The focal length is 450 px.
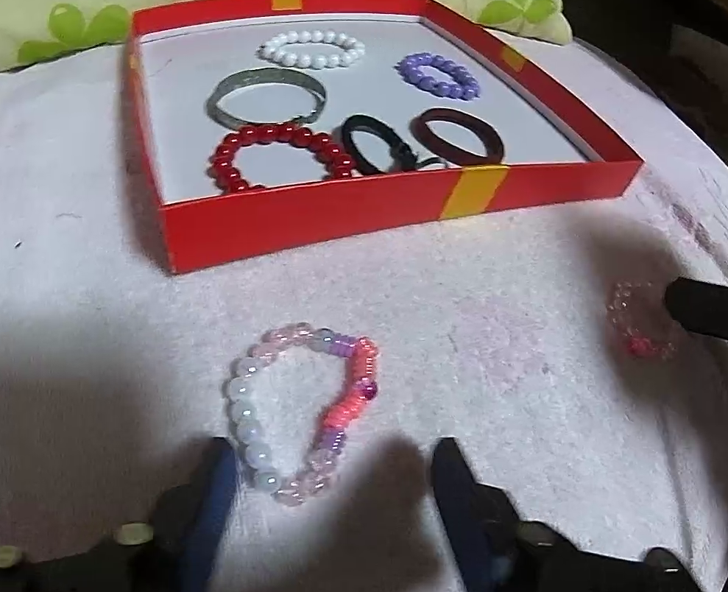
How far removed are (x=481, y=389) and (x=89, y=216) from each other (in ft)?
0.571

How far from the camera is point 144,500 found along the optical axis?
4.24 inches

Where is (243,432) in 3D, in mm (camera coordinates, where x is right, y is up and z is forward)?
(-35, -40, 125)

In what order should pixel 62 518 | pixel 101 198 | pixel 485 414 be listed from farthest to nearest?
pixel 101 198 → pixel 485 414 → pixel 62 518

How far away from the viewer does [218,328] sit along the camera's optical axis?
14.6 cm

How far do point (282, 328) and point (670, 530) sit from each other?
0.168m

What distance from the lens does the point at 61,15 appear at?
24.6 cm

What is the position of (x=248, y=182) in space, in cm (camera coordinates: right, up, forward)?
(-4.7, 4.7, 17.7)

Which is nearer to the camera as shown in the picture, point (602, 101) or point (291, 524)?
point (291, 524)

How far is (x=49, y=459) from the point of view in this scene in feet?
0.351

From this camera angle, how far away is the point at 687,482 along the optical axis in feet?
0.459

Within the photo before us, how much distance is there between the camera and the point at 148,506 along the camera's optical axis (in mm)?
107

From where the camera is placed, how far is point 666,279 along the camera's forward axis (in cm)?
21.2

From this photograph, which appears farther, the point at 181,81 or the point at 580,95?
the point at 580,95

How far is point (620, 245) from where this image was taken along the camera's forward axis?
0.219 meters

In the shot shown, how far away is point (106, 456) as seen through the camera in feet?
0.369

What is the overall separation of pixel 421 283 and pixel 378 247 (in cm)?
2.2

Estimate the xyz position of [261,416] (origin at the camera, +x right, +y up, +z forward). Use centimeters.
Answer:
(-3.1, -3.6, 13.0)

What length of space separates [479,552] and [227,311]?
0.366 feet

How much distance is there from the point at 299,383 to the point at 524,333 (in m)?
0.087

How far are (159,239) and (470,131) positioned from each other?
17.7cm

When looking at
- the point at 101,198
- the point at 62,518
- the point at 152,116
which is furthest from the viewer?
the point at 152,116

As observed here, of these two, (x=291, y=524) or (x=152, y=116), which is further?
(x=152, y=116)
